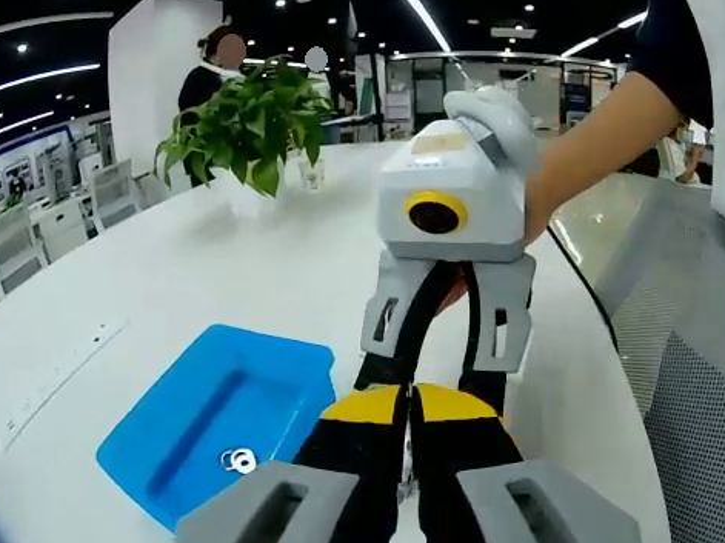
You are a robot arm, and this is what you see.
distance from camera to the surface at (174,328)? Approx. 35.1 cm.
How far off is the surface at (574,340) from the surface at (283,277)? Approx. 36.4 cm.
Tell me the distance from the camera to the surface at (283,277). Approx. 44.1 cm.
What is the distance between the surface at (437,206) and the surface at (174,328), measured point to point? Approx. 35.8 cm.
